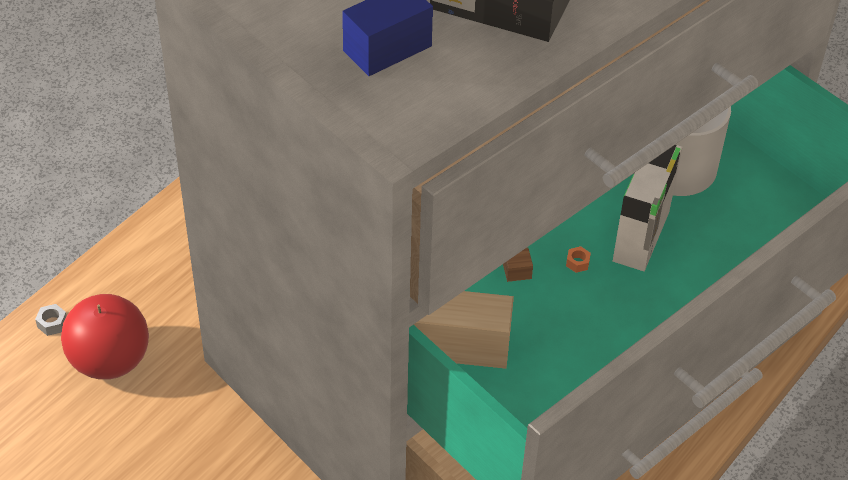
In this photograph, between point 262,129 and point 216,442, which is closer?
point 262,129

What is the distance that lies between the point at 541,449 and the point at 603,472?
10.66 inches

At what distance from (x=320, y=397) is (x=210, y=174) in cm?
21.3

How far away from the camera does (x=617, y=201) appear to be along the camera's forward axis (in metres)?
1.469

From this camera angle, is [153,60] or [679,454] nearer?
[679,454]

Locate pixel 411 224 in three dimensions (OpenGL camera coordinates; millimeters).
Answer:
(-9, 11, -1116)

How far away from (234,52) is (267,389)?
409mm

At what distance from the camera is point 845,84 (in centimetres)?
272.0

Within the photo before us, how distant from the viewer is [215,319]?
1.473m

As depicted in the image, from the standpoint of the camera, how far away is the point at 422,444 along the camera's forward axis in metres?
1.478

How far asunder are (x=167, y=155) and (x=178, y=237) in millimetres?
947

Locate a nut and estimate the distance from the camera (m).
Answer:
[48, 314], 1.583 m

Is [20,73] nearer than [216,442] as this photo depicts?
No

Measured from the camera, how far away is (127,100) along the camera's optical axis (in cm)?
266.0

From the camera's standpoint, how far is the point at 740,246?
143.8 cm

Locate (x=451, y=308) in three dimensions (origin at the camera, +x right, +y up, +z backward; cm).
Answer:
(2.2, -5.6, -132.1)

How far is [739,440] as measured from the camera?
4.962ft

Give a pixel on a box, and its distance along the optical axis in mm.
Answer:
(646, 209), 1358 mm

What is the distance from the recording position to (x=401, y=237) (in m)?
1.118
